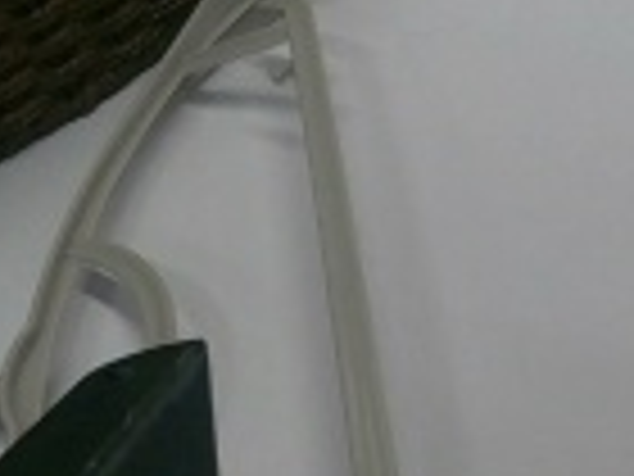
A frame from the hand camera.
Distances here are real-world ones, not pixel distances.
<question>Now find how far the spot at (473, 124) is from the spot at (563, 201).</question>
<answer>2.2 in.</answer>
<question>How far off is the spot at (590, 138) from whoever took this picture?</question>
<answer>13.4 in.</answer>
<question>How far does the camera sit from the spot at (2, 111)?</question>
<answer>15.6 in.</answer>
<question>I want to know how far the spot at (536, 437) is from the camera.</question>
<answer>9.9 in.</answer>
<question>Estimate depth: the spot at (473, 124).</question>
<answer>14.2 in.</answer>
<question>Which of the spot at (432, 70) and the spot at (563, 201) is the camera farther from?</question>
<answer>The spot at (432, 70).</answer>
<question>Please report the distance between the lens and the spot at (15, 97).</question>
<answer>15.6 in.</answer>
